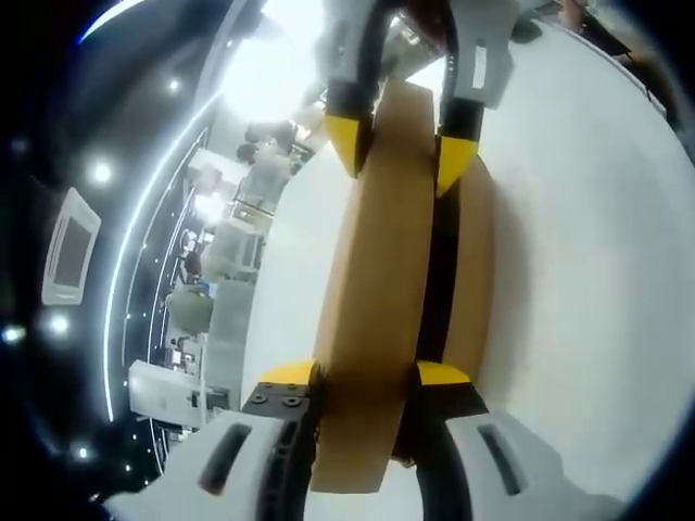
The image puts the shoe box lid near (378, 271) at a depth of 11.3 centimeters.
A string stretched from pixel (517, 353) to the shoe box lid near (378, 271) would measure 15.9 centimeters.
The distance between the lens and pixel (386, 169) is 12.8 centimeters.
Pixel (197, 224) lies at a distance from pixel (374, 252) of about 386.1 centimeters.
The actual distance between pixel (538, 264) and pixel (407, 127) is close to 16.6 centimeters.
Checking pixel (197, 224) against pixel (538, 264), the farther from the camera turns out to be pixel (197, 224).
